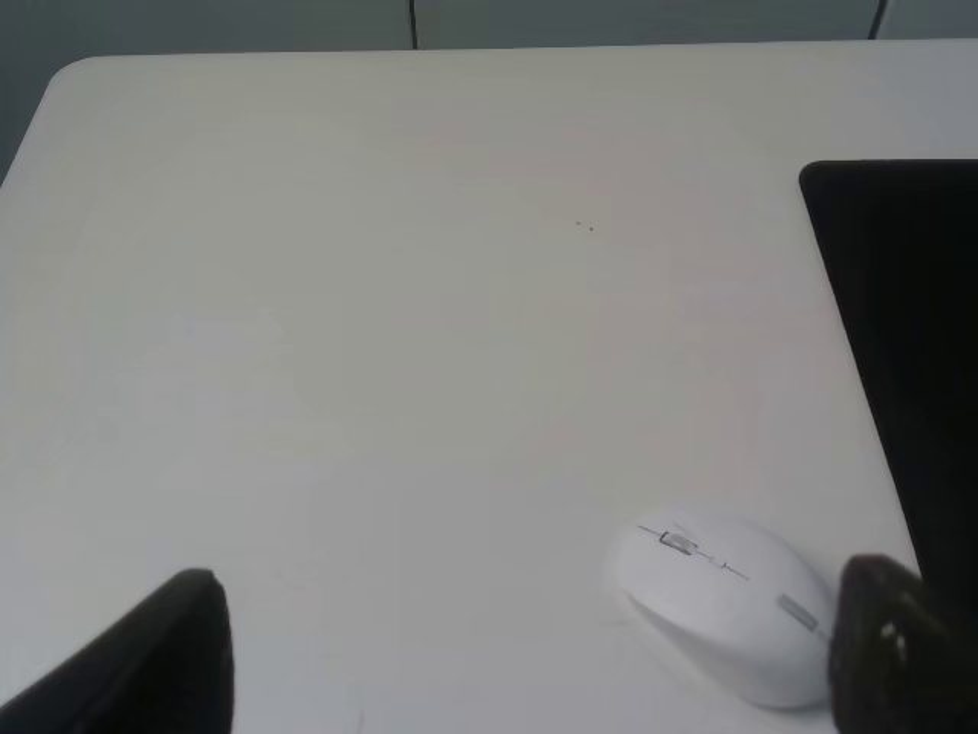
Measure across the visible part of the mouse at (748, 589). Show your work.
Physical size ≈ 6.2 cm
Opposite edges: (690, 660), (786, 544)
Size in the image = sqrt((786 - 690)^2 + (660 - 544)^2) = 151 px
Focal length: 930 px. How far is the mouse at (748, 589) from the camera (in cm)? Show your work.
Depth = focal length * physical size / size in the image = 930 * 6.2 / 151 = 38.2 cm
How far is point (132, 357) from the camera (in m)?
0.481
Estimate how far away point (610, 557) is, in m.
0.413
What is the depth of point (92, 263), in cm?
52.3
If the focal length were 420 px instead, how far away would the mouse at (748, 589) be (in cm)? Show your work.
Depth = focal length * physical size / size in the image = 420 * 6.2 / 151 = 17.2 cm
